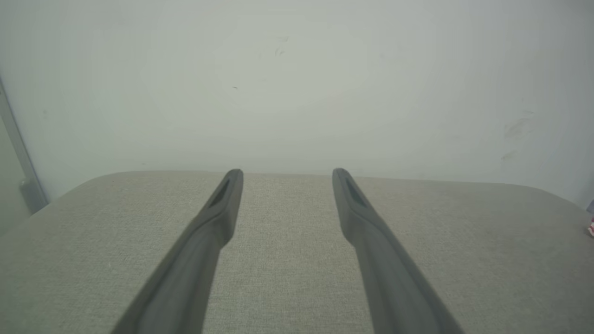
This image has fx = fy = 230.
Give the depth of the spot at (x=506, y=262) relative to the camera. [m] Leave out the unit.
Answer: 0.293
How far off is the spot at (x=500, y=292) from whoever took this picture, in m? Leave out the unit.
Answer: 0.252
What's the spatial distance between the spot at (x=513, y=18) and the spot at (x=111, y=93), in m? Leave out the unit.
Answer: 1.038
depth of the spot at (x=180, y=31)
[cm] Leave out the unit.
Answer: 51.9
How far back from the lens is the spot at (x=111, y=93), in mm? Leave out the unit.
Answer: 567
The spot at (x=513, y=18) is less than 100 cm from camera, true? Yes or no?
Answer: Yes.
